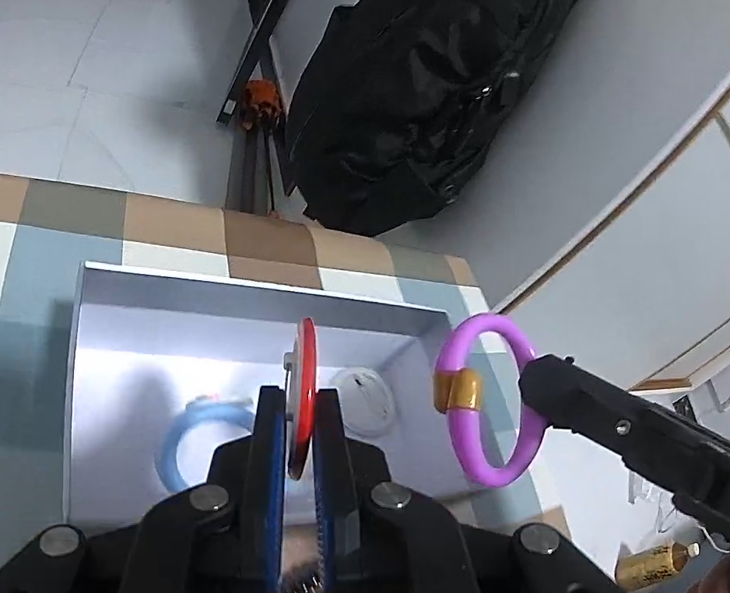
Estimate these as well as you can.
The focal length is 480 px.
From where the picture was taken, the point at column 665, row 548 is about 83 cm away.
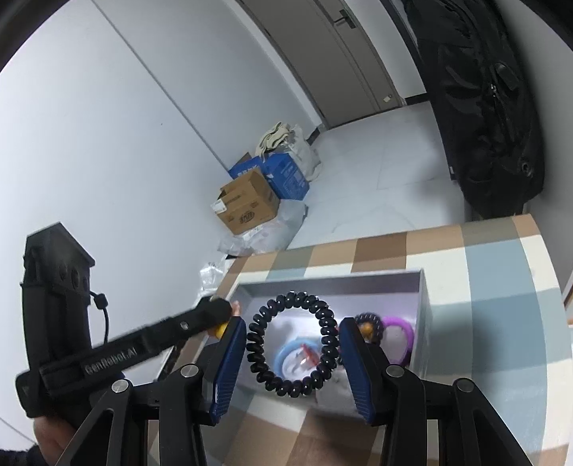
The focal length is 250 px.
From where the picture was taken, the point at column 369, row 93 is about 197 cm away.
